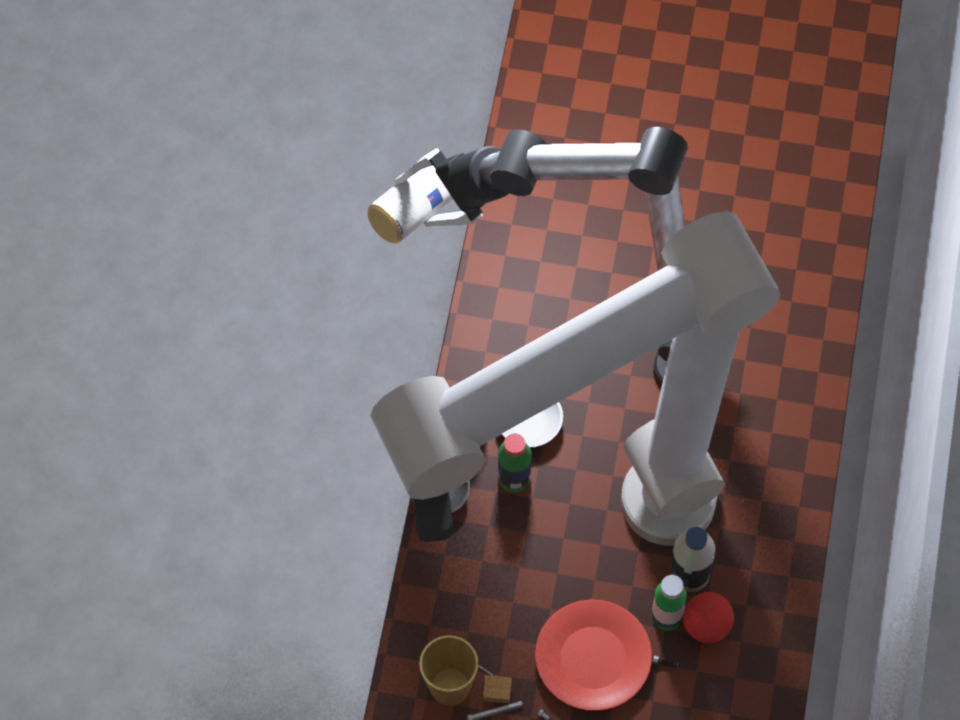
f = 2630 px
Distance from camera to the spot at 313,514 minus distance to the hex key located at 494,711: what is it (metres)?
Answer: 1.05 m.
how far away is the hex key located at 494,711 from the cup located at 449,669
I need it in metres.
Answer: 0.09 m
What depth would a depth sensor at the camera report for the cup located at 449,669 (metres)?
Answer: Roughly 3.68 m from the viewpoint.
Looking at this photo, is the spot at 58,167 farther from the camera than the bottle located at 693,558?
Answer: yes
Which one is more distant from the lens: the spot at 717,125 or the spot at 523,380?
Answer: The spot at 717,125 is farther.
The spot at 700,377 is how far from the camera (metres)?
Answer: 3.33 m or so.
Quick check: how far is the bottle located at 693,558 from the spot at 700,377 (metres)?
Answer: Close to 0.40 m.
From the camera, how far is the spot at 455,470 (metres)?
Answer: The spot at 455,470 sits about 3.17 m away.
